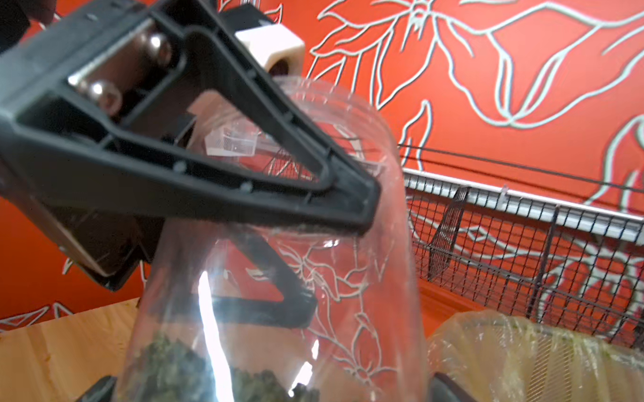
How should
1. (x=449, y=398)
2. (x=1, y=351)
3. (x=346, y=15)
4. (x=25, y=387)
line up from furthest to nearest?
(x=346, y=15)
(x=1, y=351)
(x=25, y=387)
(x=449, y=398)

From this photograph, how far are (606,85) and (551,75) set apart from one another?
5.9 centimetres

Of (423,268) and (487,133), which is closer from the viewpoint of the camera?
(487,133)

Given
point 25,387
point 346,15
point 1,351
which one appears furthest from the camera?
point 346,15

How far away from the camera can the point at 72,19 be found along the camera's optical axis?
0.262ft

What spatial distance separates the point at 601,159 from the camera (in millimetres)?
478

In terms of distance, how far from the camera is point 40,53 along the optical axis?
7.1 cm

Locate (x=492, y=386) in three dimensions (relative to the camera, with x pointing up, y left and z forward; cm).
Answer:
(-17.2, -16.5, 33.8)

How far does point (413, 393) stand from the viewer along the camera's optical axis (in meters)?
0.081

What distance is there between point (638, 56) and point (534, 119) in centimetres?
11.3

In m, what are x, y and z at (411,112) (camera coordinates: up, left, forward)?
(0.150, -0.156, 0.614)

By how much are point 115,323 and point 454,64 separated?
79.0 centimetres

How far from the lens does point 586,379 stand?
344mm

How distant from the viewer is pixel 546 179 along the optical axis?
1.669 feet

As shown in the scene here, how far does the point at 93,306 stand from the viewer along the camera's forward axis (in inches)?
26.33

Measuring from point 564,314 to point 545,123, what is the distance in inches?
10.05

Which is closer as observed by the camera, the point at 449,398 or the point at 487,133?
the point at 449,398

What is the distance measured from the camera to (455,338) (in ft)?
1.004

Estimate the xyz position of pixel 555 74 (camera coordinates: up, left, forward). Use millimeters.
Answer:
(163, -317, 501)

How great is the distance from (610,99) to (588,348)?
0.990ft

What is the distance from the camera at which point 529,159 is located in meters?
0.520

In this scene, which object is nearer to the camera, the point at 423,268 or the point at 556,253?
the point at 556,253

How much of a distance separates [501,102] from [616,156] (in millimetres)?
150
